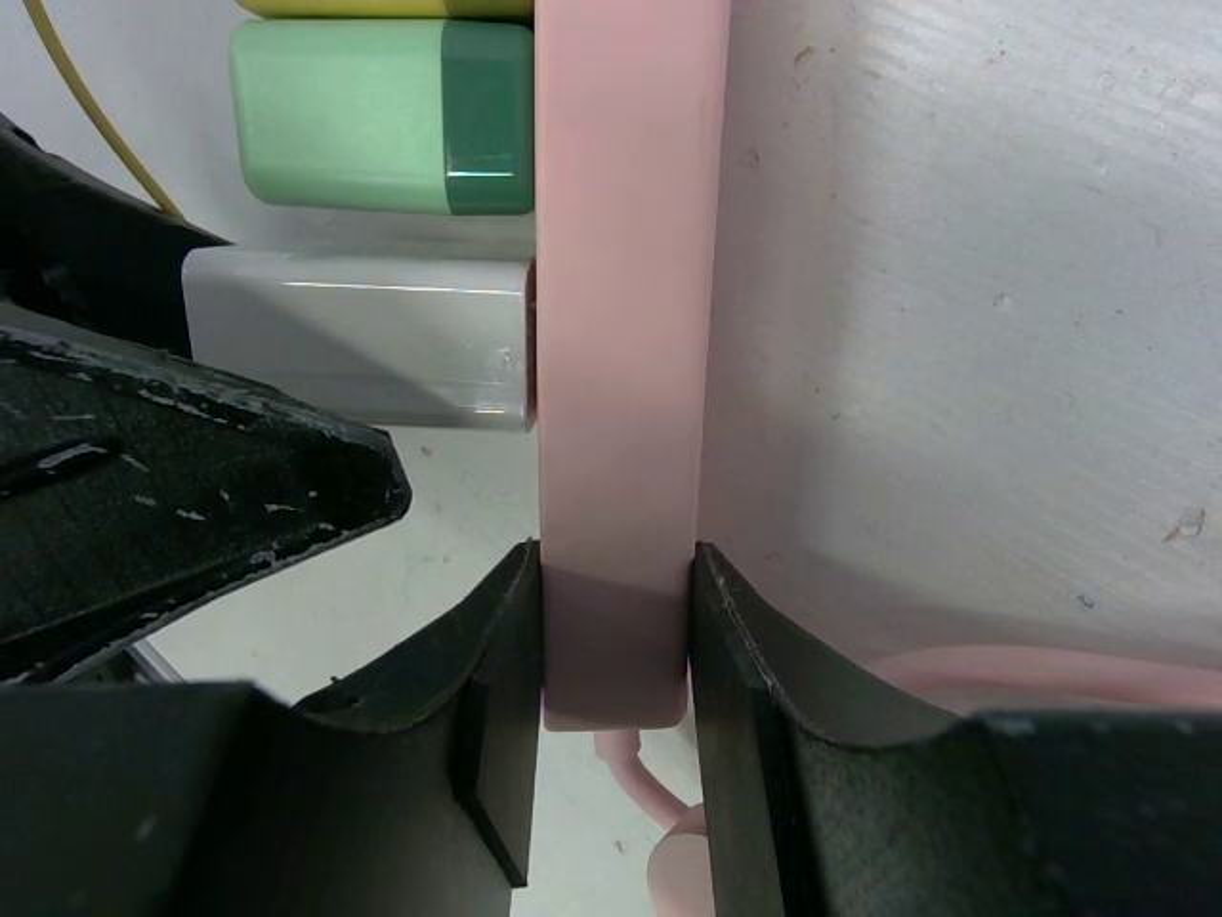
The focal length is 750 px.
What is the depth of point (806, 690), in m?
0.076
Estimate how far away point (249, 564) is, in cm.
9.6
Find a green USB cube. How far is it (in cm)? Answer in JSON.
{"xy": [405, 115], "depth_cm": 10.6}
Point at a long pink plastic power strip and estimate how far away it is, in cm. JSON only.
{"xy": [631, 71], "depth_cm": 10.2}
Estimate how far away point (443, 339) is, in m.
0.115
